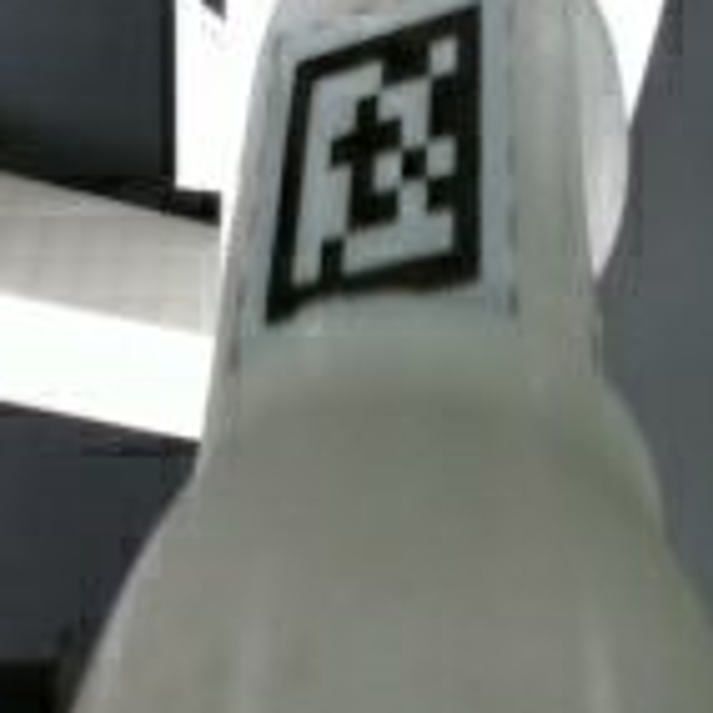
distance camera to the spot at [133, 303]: 0.201 meters
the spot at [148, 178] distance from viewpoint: 0.219 meters
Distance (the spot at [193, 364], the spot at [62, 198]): 0.047 meters
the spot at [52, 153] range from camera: 0.214 meters
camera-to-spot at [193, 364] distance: 0.204 meters
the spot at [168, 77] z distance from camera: 0.209 meters
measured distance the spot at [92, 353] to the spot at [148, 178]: 0.035 meters
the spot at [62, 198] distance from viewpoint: 0.214 meters
